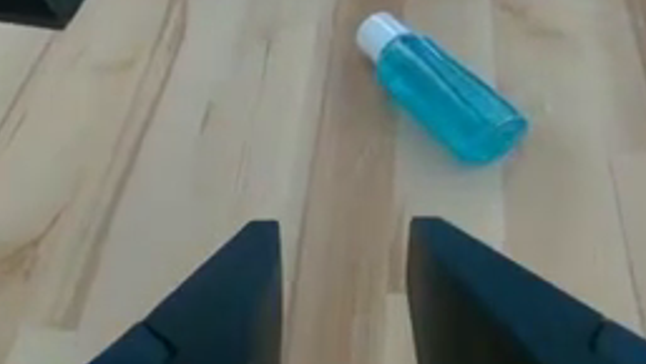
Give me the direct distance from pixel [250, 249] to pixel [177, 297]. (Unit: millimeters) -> 16 millimeters
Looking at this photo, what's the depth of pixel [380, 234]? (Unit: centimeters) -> 32.3 centimeters
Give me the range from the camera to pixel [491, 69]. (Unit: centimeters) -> 38.6 centimeters
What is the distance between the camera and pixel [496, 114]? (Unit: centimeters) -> 34.0 centimeters
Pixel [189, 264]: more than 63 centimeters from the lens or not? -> no
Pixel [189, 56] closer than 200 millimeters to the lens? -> no
